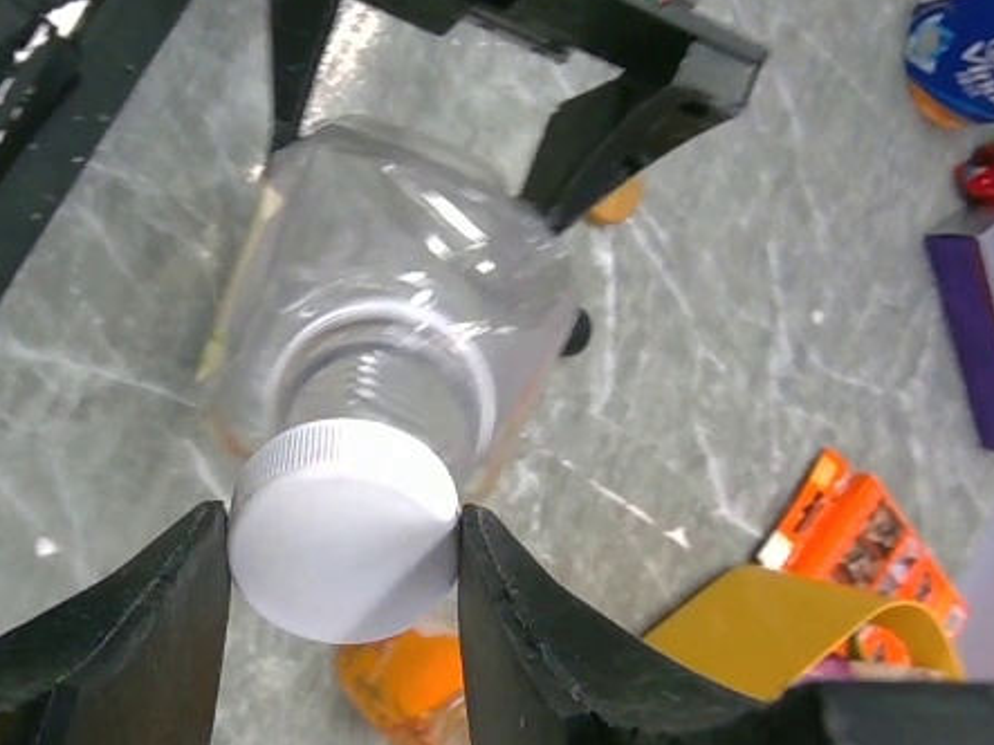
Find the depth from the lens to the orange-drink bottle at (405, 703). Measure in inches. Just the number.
16.3

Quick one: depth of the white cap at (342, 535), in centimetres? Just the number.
14.4

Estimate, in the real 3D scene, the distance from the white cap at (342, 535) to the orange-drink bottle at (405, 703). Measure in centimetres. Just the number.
29.5

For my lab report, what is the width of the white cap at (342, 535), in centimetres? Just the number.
3.3

